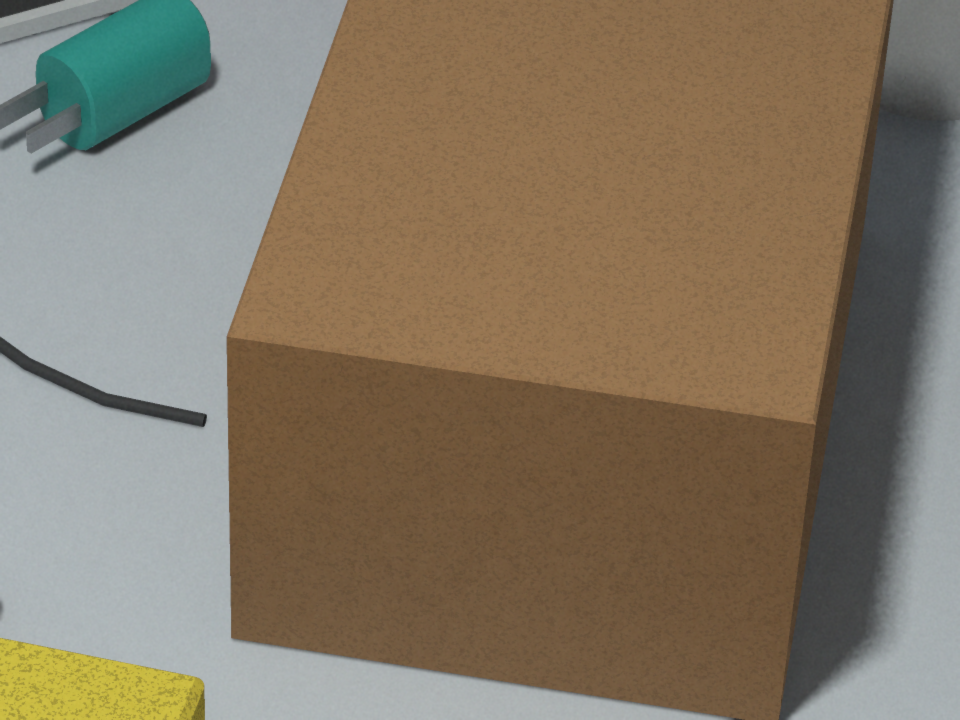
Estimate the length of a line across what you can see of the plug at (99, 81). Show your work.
Physical size ≈ 4.8 cm
Opposite edges: (42, 114), (204, 21)
Size in the image = √((204 − 42)² + (114 − 21)²) = 187 px
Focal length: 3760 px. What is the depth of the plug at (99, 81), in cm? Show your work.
Depth = focal length × physical size / size in the image = 3760 × 4.8 / 187 = 96.5 cm
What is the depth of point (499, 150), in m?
0.825
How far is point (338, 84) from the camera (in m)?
0.840
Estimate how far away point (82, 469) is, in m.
0.877
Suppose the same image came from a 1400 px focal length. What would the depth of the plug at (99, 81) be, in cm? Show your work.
Depth = focal length × physical size / size in the image = 1400 × 4.8 / 187 = 35.9 cm
